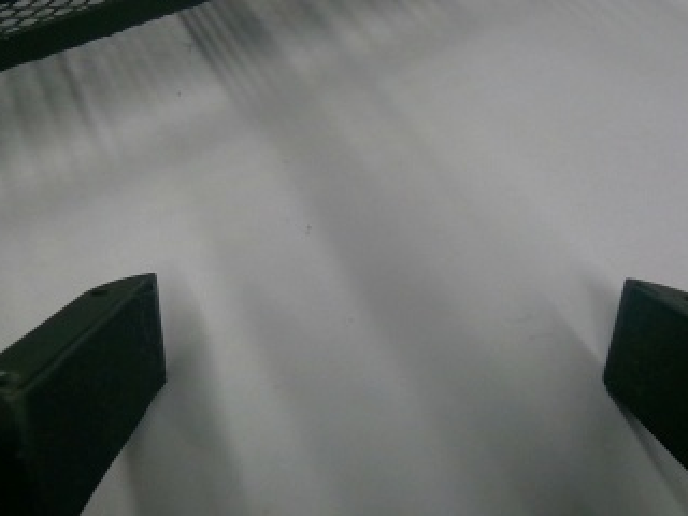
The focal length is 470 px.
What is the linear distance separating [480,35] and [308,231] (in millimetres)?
87

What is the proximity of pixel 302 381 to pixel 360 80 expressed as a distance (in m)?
0.087

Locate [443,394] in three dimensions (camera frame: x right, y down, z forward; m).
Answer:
(0.020, 0.028, 0.095)

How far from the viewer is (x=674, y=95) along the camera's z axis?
13.5cm

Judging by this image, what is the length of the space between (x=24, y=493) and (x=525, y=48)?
15.7 cm

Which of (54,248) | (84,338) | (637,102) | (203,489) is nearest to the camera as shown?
(84,338)

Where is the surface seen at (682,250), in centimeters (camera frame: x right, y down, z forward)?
(8.0, -0.2, 11.1)

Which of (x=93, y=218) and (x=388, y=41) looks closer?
(x=93, y=218)

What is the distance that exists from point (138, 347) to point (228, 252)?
39 millimetres

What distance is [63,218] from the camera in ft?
0.369

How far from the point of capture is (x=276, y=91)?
0.435 ft

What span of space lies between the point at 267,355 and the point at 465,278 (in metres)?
0.047

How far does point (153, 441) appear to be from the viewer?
0.090m

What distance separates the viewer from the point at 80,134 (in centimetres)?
12.5

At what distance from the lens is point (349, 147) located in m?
0.124

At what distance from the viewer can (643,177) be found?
4.77 inches

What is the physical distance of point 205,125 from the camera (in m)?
0.126

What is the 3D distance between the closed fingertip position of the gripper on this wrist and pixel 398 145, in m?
0.039

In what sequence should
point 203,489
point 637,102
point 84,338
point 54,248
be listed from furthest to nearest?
1. point 637,102
2. point 54,248
3. point 203,489
4. point 84,338

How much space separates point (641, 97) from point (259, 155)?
0.360 feet

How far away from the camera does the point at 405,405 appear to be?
94 mm

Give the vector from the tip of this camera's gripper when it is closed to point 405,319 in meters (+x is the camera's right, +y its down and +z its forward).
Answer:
(0.006, 0.007, -0.010)

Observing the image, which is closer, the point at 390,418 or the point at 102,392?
the point at 102,392

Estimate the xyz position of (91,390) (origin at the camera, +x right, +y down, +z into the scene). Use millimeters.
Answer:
(-34, 18, 63)

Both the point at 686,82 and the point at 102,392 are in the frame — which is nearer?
the point at 102,392

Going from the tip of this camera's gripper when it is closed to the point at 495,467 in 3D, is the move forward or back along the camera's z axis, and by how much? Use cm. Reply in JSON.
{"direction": "back", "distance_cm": 2.4}

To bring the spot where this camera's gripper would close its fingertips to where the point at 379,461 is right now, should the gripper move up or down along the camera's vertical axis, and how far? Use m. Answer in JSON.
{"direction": "down", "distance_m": 0.032}
